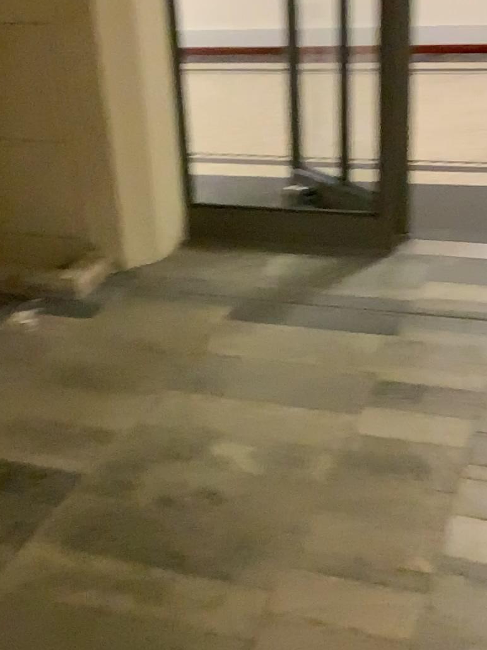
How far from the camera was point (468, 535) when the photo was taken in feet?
7.44

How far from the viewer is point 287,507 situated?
2.41m

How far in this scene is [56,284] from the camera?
3.67 meters

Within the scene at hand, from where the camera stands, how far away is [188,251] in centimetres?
396

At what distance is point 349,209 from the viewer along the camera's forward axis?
402 cm

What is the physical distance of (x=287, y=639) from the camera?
2.00 m

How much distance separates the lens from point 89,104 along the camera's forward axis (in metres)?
3.62

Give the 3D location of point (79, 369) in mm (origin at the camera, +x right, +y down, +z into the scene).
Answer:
(-509, 139, 3123)

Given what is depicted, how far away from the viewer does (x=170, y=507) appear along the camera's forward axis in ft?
7.98

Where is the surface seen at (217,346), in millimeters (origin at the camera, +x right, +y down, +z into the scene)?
(-84, 67, 3210)

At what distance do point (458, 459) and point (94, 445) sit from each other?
95cm

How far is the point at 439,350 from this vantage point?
10.1ft

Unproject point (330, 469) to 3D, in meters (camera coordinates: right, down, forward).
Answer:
(0.22, 0.36, 2.54)
